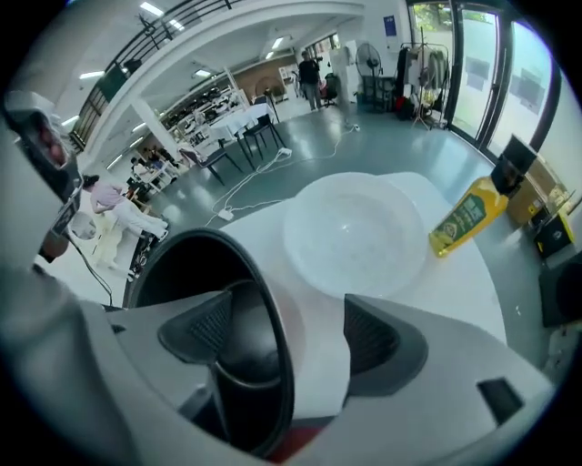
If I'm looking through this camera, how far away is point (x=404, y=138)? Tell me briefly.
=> Measured from the camera, point (x=404, y=138) is 1.47 m away.
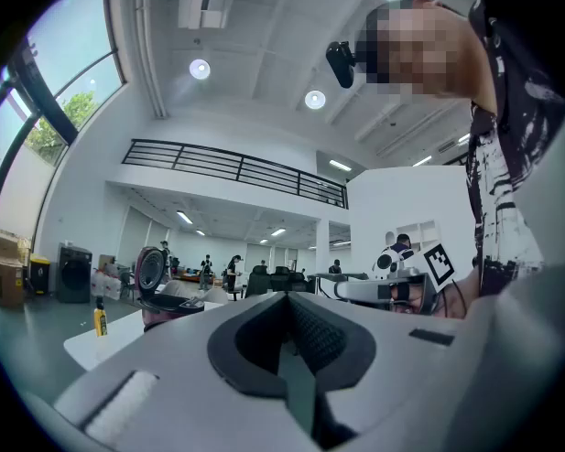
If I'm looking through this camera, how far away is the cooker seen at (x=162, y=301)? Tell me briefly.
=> Measured from the camera, the cooker seen at (x=162, y=301) is 0.64 m away.
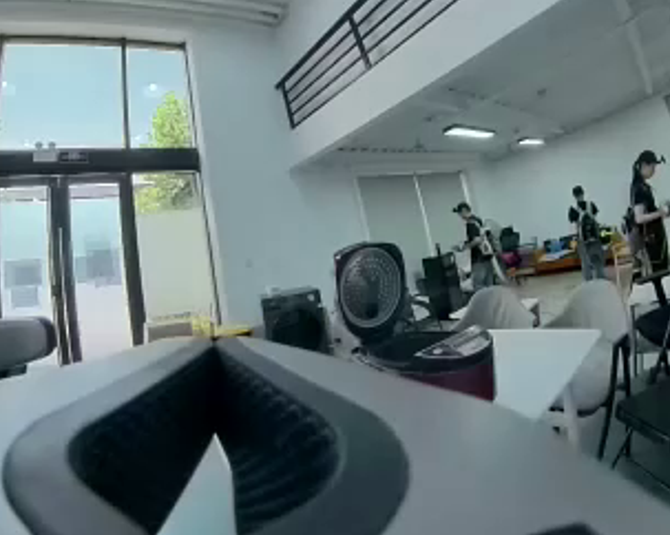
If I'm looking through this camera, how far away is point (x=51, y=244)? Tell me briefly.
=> Measured from the camera, point (x=51, y=244) is 2.79 m away.
